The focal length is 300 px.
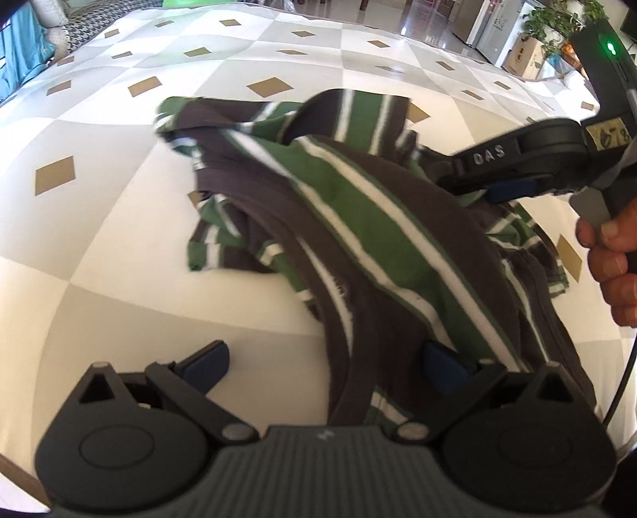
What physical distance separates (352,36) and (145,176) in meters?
0.60

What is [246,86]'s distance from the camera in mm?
288

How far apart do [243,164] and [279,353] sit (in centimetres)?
10.8

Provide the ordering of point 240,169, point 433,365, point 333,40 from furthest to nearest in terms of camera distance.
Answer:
point 333,40 → point 240,169 → point 433,365

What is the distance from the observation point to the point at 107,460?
40mm

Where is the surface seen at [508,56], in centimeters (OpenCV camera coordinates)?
(131.8, -156.1, 137.5)

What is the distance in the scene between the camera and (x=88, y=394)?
0.06 metres

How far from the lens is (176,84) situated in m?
0.28

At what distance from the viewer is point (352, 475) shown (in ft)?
0.15

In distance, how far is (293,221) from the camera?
0.15m

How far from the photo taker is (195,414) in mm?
64

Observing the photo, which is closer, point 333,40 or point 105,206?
point 105,206

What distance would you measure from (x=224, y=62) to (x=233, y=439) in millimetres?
441

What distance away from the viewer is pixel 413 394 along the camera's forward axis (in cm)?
13.1

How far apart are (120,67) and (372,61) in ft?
1.44

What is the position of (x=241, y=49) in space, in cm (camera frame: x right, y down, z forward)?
(-14.9, -40.1, 40.0)

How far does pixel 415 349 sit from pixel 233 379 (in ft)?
0.30

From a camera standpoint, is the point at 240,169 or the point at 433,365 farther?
the point at 240,169

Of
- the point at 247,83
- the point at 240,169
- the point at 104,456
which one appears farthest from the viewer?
the point at 247,83

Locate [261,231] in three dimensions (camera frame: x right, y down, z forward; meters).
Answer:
(-0.034, -0.023, 0.157)

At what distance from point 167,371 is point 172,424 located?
29 mm

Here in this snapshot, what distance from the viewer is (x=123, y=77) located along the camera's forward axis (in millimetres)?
283

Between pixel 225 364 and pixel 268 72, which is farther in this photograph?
pixel 268 72
